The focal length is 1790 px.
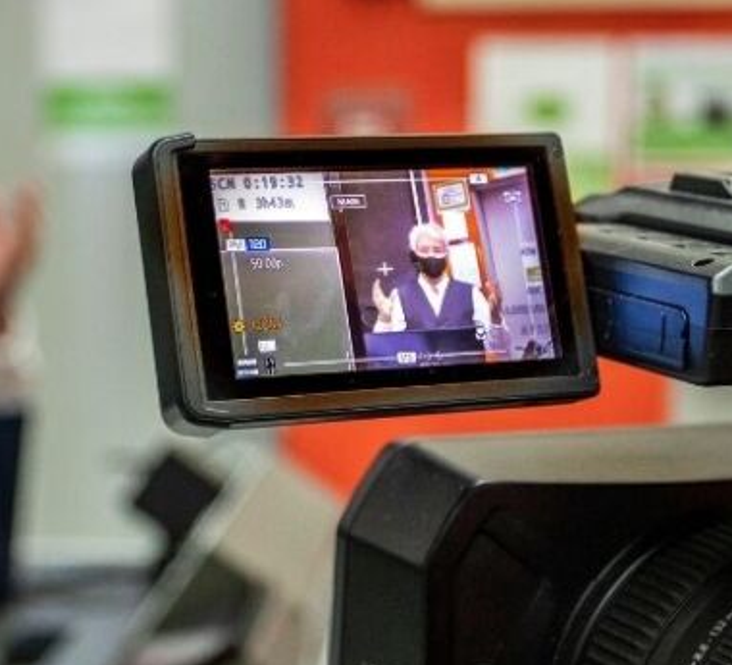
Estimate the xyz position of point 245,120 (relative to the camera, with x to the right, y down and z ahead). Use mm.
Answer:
(-216, -380, 3215)

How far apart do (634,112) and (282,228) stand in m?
2.45

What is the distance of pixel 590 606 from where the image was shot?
724 millimetres

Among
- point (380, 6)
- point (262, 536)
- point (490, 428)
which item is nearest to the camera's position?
point (490, 428)

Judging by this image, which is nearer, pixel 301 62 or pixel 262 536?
pixel 262 536

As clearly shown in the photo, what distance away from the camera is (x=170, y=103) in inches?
126

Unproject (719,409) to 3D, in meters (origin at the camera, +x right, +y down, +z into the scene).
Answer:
(0.17, 0.04, 0.88)

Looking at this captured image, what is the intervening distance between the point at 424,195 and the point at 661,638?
0.20 meters

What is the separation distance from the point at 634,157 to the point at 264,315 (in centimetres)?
246

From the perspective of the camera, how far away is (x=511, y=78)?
300 cm

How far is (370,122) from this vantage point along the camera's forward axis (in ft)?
9.82

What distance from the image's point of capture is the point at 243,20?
3.20 meters

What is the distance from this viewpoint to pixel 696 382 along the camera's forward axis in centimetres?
60

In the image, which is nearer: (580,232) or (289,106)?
(580,232)

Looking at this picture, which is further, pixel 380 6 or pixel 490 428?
pixel 380 6

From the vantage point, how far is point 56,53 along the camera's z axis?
321cm

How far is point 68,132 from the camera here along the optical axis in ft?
10.6

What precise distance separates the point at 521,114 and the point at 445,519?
2.35m

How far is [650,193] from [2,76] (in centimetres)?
268

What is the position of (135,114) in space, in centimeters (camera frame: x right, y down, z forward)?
(-41, -39, 322)

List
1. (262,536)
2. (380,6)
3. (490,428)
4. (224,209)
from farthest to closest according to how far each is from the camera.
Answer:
1. (380,6)
2. (262,536)
3. (490,428)
4. (224,209)

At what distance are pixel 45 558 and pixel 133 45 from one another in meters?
1.21

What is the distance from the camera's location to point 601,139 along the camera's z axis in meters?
3.00
